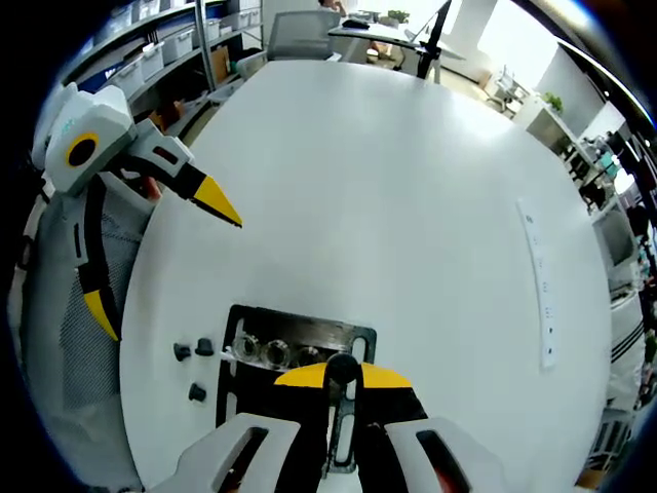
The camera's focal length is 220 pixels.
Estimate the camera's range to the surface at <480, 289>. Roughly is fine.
Roughly 224 mm from the viewpoint.
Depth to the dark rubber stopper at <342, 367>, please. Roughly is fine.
Close to 118 mm.
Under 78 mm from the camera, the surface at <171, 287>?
No
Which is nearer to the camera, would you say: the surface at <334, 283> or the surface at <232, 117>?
The surface at <334, 283>, I think.
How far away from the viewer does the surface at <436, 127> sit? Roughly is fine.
Roughly 337 mm from the viewpoint.
